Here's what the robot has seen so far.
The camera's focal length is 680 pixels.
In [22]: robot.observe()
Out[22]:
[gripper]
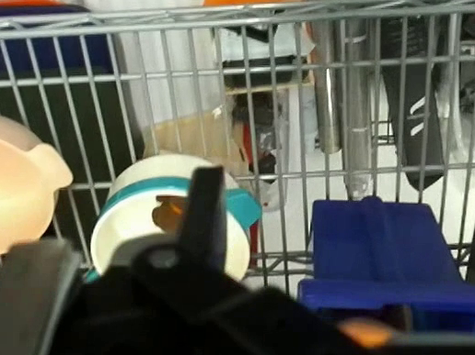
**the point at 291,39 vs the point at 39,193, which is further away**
the point at 291,39

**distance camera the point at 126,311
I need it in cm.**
11.2 cm

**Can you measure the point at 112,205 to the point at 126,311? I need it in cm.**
41.8 cm

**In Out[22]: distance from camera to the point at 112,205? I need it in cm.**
52.2 cm

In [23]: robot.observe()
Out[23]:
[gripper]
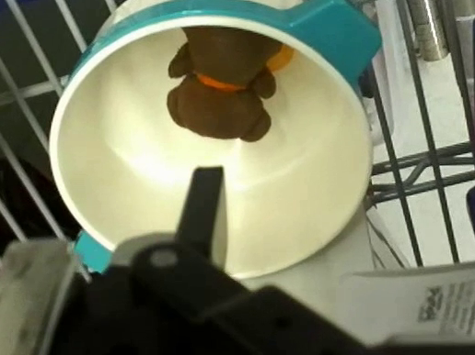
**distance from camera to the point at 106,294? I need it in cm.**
11.7 cm

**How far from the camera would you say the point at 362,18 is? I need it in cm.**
23.3 cm

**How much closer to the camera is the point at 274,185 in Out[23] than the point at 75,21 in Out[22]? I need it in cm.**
20.8 cm

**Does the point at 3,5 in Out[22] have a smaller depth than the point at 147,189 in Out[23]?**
no

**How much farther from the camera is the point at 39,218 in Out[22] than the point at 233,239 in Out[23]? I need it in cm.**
24.8 cm

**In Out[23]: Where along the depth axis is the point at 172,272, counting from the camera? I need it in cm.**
11.1 cm

